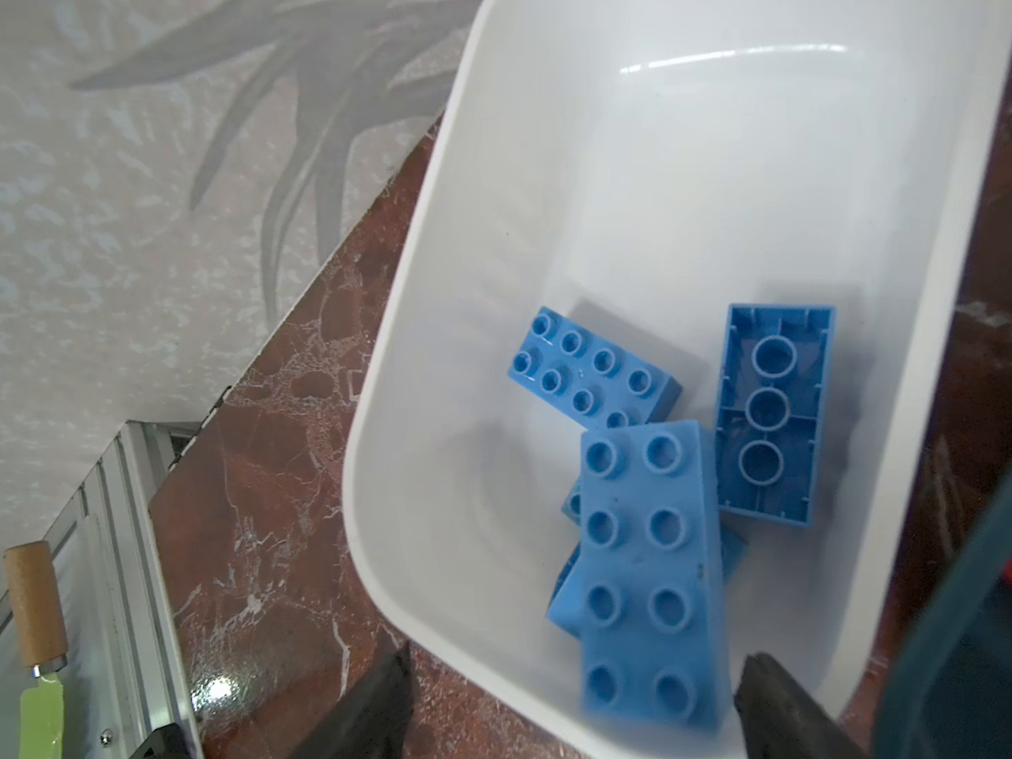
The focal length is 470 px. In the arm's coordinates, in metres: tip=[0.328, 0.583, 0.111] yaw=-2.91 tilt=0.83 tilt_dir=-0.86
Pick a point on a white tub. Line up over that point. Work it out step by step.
White tub: pixel (694, 147)
Where the gripper would land: (598, 653)
Offset right in the picture ≈ 0.022 m
Offset up in the picture ≈ 0.173 m
Picture right, in the arm's axes = (cos(yaw), sin(yaw)) = (cos(-2.91), sin(-2.91)) = (-0.973, -0.230)
Picture up, in the arm's axes = (-sin(yaw), cos(yaw)) = (0.230, -0.973)
Move = offset right × picture right + offset up × picture up = 0.022 × (-0.973, -0.230) + 0.173 × (0.230, -0.973) = (0.018, -0.173) m
New position = tip + move = (0.328, 0.583) + (0.018, -0.173) = (0.346, 0.410) m
Distance to move = √(0.018² + (-0.173)²) = 0.174 m
Lined up before moving (within 0.02 m)? 0.174 ≥ 0.02, so no
